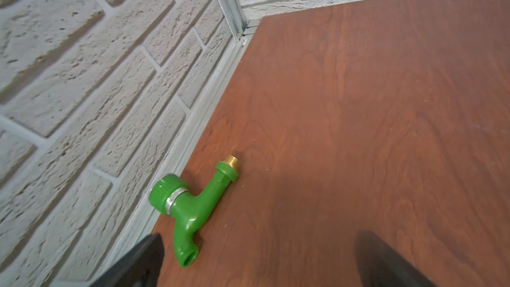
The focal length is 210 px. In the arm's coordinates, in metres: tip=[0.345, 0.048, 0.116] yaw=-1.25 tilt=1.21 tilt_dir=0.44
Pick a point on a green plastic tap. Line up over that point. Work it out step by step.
Green plastic tap: pixel (190, 203)
Where the gripper would land: (298, 271)
Offset right in the image ≈ -0.102 m
Offset up in the image ≈ 0.057 m
Image right, in the arm's axes = (cos(yaw), sin(yaw)) = (cos(-1.25), sin(-1.25)) = (0.315, -0.949)
Image up, in the arm's axes = (-sin(yaw), cos(yaw)) = (0.949, 0.315)
Move = offset right × image right + offset up × image up = -0.102 × (0.315, -0.949) + 0.057 × (0.949, 0.315) = (0.022, 0.115) m
Goal = tip + move = (0.345, 0.048) + (0.022, 0.115) = (0.367, 0.163) m
Length of the move = √(0.022² + 0.115²) = 0.117 m
Already lined up (within 0.02 m)? 0.117 ≥ 0.02, so no
